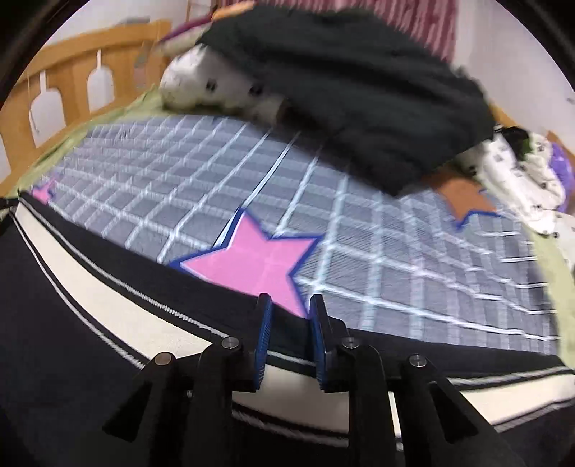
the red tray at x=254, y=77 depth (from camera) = Not in view
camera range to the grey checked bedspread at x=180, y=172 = 23.7 cm
